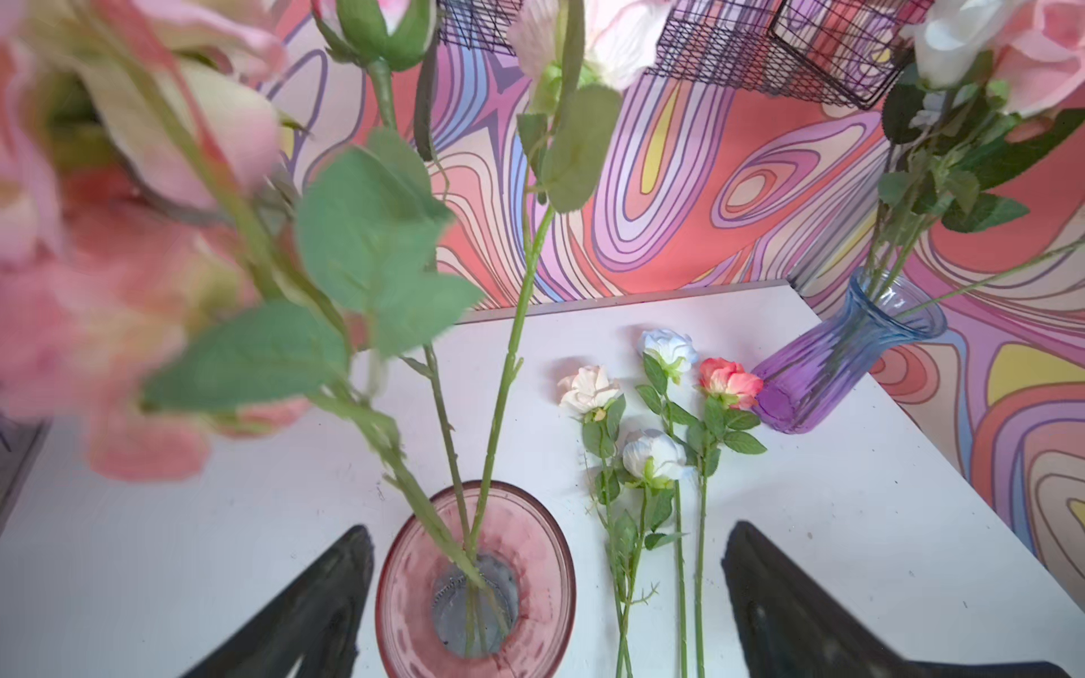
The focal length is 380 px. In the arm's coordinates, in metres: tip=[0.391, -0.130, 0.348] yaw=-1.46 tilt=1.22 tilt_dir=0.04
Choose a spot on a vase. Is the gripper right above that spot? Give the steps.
Vase: at (427, 646)
Spot straight below the gripper: (471, 666)
Error right in the image: about -0.032 m
Error up in the image: about -0.004 m
Image right, in the arm's axes = (cos(yaw), sin(yaw)) = (cos(-1.46), sin(-1.46)) = (0.111, -0.994)
Image up, in the arm's axes = (-sin(yaw), cos(yaw)) = (0.994, 0.111)
Move = error right * image right + error up * image up = -0.032 * (0.111, -0.994) + (-0.004) * (0.994, 0.111) = (-0.008, 0.031) m
Goal = tip + move = (0.391, -0.130) + (-0.008, 0.031) = (0.383, -0.099) m
Length of the move = sqrt((-0.008)^2 + 0.031^2) = 0.032 m
Lined up (within 0.02 m)? 0.032 >= 0.02, so no
